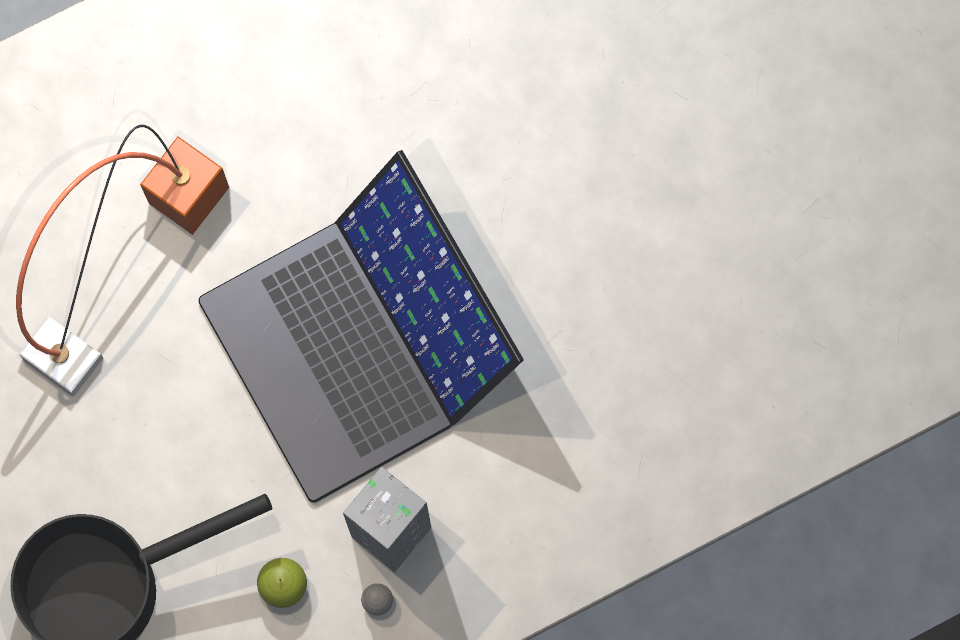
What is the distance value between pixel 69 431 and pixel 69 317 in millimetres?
147

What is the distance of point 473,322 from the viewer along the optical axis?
3.753 meters

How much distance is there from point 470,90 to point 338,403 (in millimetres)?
447

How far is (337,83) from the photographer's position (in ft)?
13.012

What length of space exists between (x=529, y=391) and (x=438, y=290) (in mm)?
191

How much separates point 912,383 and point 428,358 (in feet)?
2.011

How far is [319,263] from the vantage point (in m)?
3.901

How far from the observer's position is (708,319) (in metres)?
3.890

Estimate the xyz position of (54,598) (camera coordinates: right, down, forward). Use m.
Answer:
(-0.531, 0.348, 3.818)

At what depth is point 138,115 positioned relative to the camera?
396.0cm

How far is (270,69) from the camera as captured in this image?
13.030ft

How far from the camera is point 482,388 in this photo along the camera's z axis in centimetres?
378.0

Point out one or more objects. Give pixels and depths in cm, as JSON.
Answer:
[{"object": "laptop", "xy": [363, 335], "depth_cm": 387.8}, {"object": "pot", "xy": [100, 574], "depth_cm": 382.4}]

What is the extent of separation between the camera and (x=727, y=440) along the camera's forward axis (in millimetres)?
3855

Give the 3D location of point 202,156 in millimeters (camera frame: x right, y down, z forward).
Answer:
(-349, -206, 3845)
